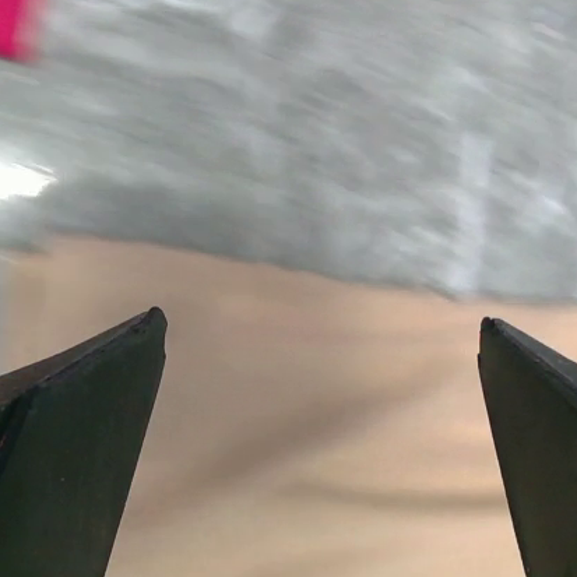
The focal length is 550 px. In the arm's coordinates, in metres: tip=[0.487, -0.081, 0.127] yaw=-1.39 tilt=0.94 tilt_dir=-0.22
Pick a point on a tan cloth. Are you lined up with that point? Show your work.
Tan cloth: at (320, 460)
Spot straight below the gripper: (213, 290)
Offset right in the picture: about 0.056 m
Offset up in the picture: about -0.089 m
Picture right, in the arm's axes = (cos(yaw), sin(yaw)) = (cos(-1.39), sin(-1.39)) = (0.180, -0.984)
Picture up, in the arm's axes = (-sin(yaw), cos(yaw)) = (0.984, 0.180)
Move = offset right * picture right + offset up * picture up = 0.056 * (0.180, -0.984) + (-0.089) * (0.984, 0.180) = (-0.077, -0.071) m
Goal = tip + move = (0.487, -0.081) + (-0.077, -0.071) = (0.410, -0.152) m
Distance to move = sqrt((-0.077)^2 + (-0.071)^2) = 0.105 m
Lined up (within 0.02 m)? 0.105 >= 0.02, so no
